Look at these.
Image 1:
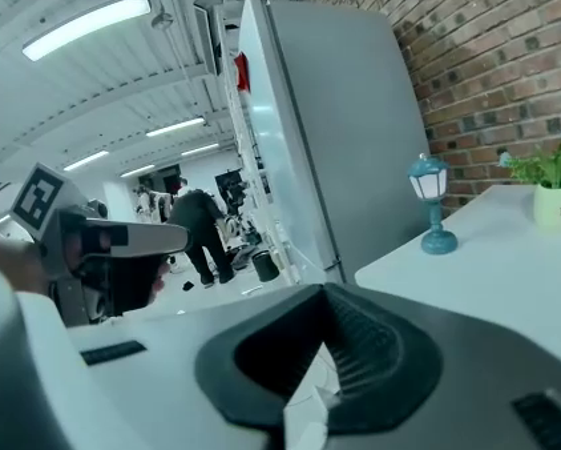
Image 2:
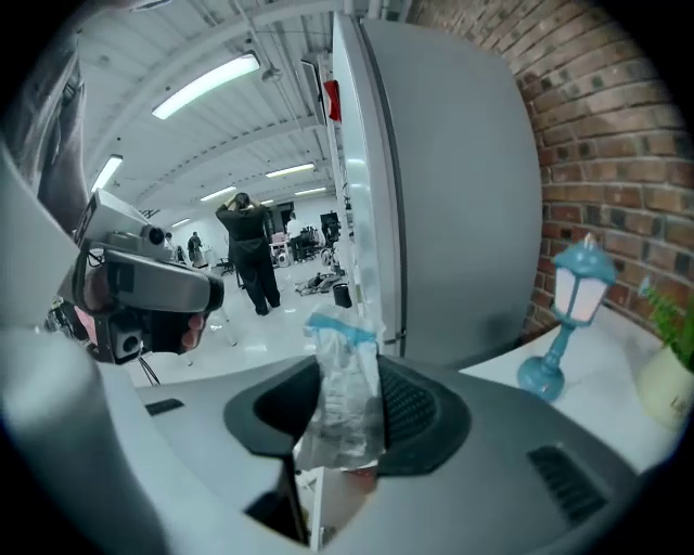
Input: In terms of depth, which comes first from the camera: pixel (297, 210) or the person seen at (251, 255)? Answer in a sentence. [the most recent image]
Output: It's the person seen at (251, 255).
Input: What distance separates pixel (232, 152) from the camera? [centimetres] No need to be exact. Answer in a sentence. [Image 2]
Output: Pixel (232, 152) sits about 216 cm away.
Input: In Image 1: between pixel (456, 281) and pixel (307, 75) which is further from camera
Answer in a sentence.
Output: It's pixel (307, 75).
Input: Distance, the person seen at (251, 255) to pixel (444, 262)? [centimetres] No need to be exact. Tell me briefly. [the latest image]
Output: Roughly 203 cm in a straight line.
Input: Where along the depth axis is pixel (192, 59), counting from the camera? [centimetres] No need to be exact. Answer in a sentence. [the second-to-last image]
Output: The depth is 214 cm.
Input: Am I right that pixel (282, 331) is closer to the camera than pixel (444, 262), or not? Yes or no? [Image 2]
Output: No.
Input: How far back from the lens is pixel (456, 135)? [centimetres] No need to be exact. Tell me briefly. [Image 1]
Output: Approximately 48 cm.
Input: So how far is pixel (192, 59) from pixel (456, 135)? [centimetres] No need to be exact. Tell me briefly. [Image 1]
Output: Estimated: 315 cm.
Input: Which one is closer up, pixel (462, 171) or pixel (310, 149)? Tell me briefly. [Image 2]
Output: Should be pixel (462, 171).
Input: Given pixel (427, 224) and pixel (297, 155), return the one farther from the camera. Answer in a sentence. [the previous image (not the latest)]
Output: Pixel (427, 224) lies farther out.
